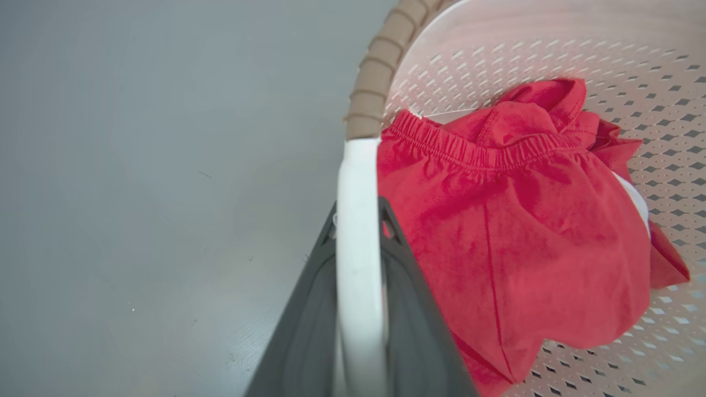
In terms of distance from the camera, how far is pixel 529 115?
152 millimetres

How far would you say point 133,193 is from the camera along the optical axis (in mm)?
227

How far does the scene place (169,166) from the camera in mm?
231

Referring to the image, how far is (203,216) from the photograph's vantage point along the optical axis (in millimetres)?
229

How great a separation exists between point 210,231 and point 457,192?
200 mm

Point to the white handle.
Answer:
[358,248]

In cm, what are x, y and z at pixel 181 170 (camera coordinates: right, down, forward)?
(-14.7, -1.7, 23.1)

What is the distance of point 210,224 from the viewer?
229mm

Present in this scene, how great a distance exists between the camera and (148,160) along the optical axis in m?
0.230

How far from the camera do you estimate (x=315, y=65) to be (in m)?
0.254

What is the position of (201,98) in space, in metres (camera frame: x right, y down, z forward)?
(-0.134, -0.081, 0.239)

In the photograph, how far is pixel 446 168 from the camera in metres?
0.142
